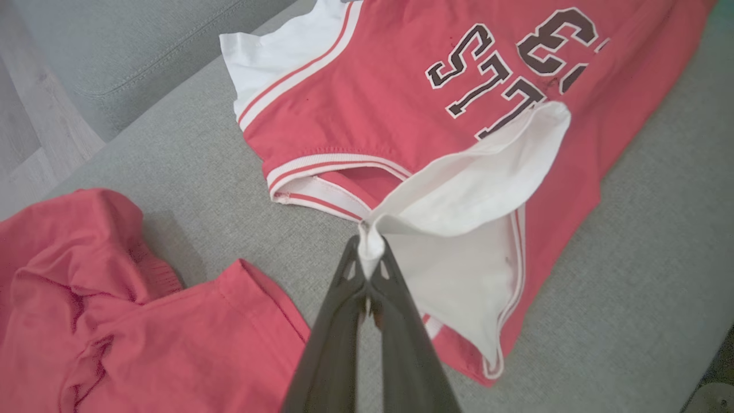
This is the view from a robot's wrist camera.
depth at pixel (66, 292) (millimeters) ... 163
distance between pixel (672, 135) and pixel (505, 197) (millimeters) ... 208
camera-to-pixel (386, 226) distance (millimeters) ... 97
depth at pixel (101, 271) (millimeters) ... 155
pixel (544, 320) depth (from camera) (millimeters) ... 169
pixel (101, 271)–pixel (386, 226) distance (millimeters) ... 171
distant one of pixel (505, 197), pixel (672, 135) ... pixel (672, 135)
